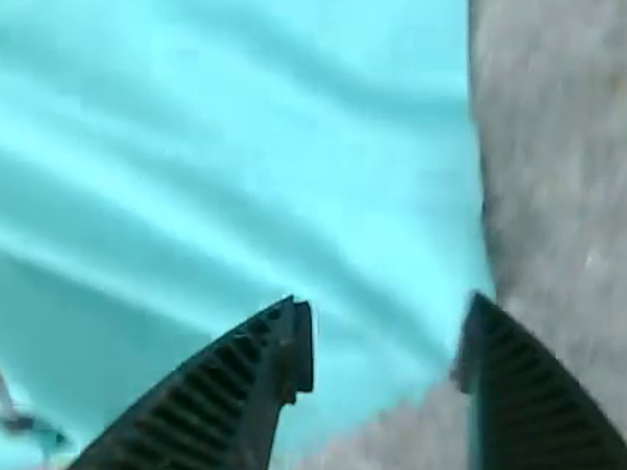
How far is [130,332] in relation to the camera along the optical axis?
0.663 feet

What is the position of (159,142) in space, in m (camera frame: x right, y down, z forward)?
(-0.039, -0.024, 0.176)

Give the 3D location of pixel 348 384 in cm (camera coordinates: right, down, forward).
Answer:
(1.1, 4.6, 20.6)

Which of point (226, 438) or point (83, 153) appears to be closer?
point (226, 438)

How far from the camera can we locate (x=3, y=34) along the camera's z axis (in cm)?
16.9

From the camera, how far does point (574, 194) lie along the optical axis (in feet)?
0.556

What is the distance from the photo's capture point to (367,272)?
186mm

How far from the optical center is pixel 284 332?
0.122m

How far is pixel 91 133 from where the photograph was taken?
6.92 inches

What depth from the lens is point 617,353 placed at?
0.632ft

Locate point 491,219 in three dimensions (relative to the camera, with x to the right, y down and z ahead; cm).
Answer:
(4.7, -0.4, 17.5)

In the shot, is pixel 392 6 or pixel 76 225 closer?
pixel 392 6

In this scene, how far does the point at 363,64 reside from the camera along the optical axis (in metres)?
0.160

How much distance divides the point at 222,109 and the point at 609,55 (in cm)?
9.3

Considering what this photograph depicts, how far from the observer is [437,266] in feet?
0.596

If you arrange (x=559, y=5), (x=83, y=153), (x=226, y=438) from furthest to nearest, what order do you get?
(x=83, y=153) → (x=559, y=5) → (x=226, y=438)

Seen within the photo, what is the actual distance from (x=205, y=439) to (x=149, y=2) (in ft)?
0.357

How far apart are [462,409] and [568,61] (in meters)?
0.110

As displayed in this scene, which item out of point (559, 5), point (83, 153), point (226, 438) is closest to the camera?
point (226, 438)
